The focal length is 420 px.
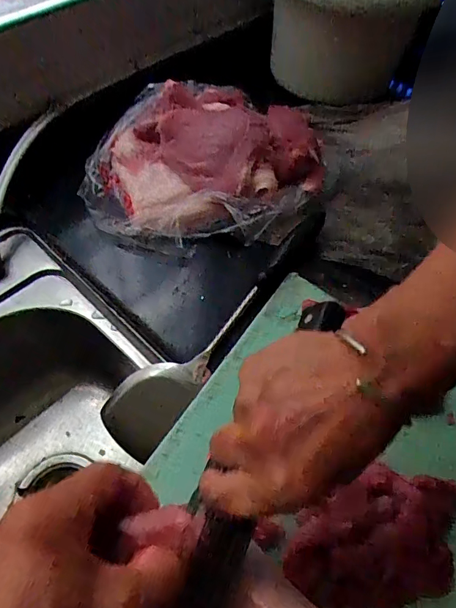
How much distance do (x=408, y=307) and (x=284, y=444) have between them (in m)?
0.096

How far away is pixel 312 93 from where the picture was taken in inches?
33.38

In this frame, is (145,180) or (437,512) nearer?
(437,512)

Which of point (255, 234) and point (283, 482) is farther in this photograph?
point (255, 234)

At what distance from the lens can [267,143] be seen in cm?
47.9

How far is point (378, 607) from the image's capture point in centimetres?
29.3

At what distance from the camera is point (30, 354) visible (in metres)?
0.569

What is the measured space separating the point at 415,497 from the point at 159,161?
1.375 feet

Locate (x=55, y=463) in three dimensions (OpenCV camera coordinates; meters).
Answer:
(-0.221, 0.204, 0.537)

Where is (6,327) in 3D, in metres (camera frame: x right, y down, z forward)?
(-0.293, 0.031, 0.554)

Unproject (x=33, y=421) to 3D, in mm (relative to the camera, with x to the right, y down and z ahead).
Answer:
(-265, 160, 571)

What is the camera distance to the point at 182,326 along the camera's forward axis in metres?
0.429

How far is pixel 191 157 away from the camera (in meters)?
0.468

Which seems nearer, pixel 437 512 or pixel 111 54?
pixel 437 512

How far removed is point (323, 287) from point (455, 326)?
23.6 cm

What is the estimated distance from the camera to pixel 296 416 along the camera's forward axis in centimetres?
21.1

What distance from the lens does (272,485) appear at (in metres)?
0.204

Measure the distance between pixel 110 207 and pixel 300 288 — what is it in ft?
0.772

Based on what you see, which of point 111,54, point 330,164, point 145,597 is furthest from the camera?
point 111,54

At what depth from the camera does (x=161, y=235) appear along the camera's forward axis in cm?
45.4

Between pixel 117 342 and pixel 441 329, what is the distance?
0.331m

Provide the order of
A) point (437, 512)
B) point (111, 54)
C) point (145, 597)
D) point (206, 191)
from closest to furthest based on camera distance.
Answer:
point (145, 597) < point (437, 512) < point (206, 191) < point (111, 54)

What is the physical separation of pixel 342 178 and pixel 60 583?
527mm
